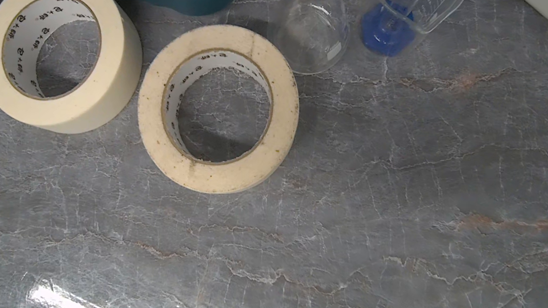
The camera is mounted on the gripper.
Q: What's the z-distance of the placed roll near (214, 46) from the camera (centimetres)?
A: 25.4 cm
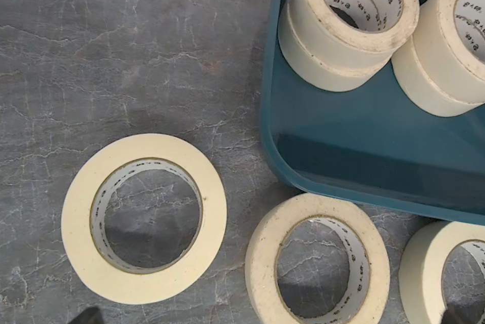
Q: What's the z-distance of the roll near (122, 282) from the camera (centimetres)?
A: 23.7 cm
